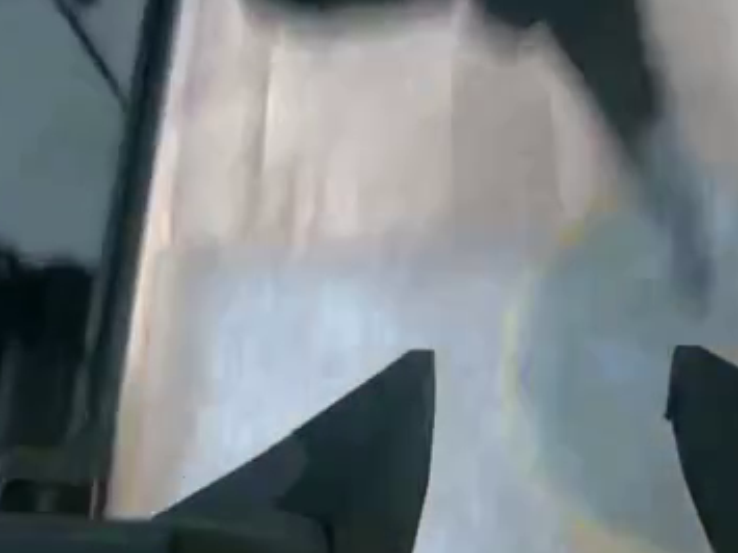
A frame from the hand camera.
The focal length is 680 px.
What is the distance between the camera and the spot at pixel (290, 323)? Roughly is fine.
Around 29cm.
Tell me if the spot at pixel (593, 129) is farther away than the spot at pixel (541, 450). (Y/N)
Y.
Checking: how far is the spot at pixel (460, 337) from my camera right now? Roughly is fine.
Around 26cm.
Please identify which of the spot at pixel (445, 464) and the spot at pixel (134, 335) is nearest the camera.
The spot at pixel (445, 464).
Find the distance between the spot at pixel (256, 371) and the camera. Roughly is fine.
Around 28cm.
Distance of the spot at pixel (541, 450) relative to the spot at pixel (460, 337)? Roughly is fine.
Around 5cm.
